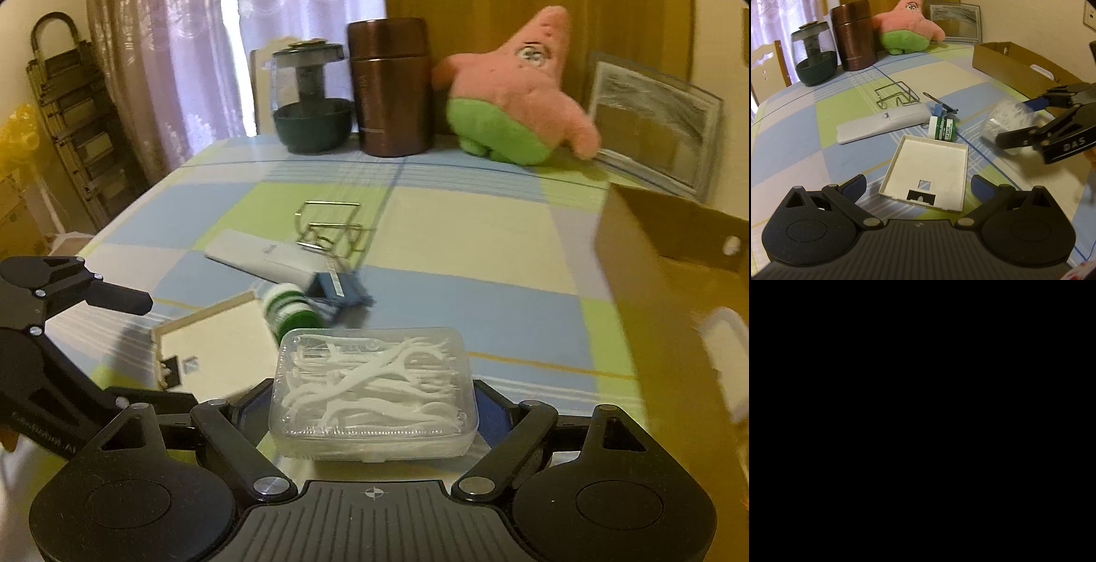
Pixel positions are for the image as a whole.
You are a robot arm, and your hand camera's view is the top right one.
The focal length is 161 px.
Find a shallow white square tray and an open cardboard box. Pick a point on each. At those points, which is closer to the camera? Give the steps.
Shallow white square tray: at (930, 168), depth ≈ 18.2 cm
Open cardboard box: at (1016, 64), depth ≈ 26.5 cm
Depths: 18.2 < 26.5
Answer: shallow white square tray
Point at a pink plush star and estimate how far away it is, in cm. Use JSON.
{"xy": [908, 28], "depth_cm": 36.8}
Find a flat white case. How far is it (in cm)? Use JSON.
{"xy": [882, 124], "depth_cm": 21.9}
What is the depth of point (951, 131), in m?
0.194
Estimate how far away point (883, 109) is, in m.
0.261
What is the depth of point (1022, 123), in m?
0.166
